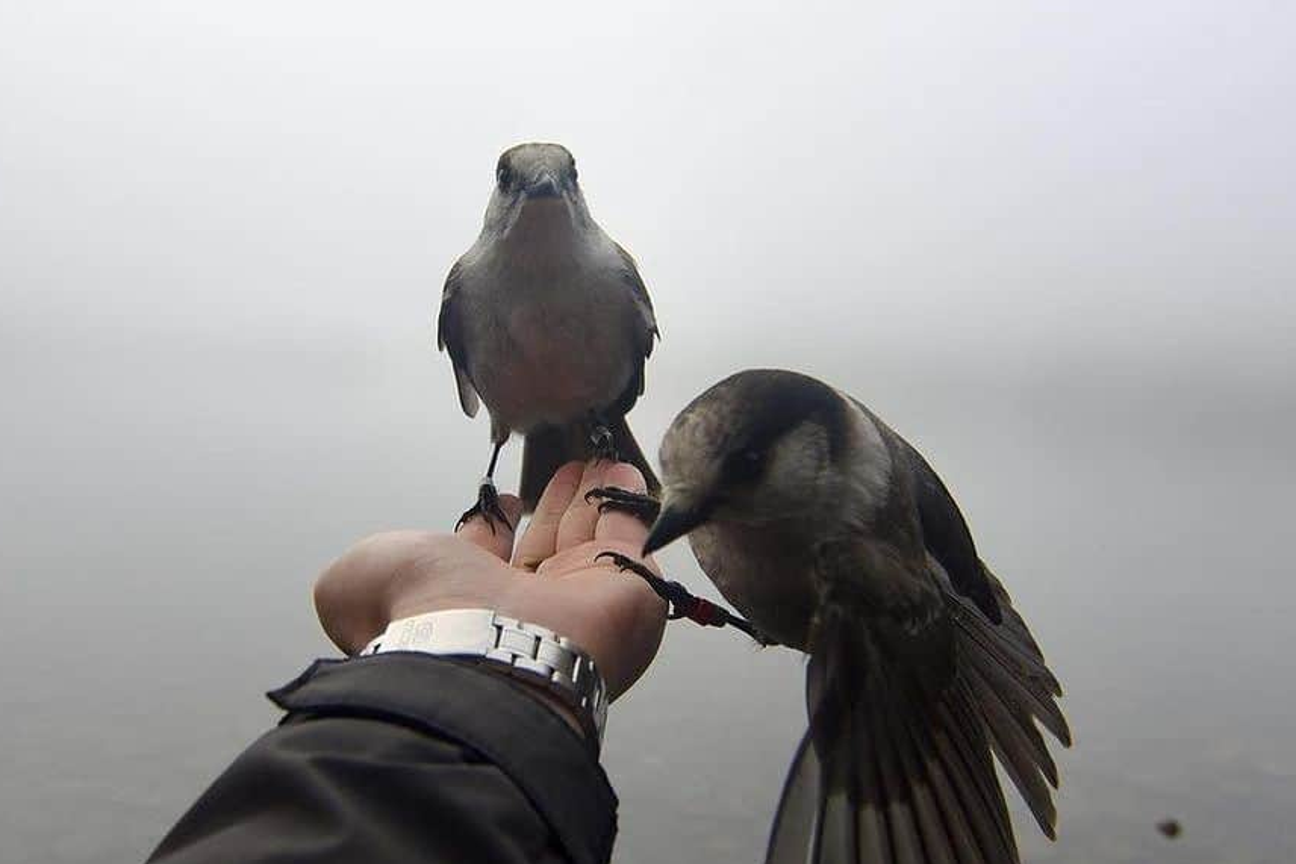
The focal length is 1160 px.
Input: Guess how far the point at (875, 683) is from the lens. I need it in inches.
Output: approx. 17.1 in
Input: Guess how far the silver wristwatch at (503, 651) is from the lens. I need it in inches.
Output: approx. 12.4 in
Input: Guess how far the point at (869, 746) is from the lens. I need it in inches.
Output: approx. 16.8 in
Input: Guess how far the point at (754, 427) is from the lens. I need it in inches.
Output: approx. 17.7 in
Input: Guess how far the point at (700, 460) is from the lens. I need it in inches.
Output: approx. 17.6 in
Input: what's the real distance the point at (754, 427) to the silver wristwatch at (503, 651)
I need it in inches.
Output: approx. 6.6 in
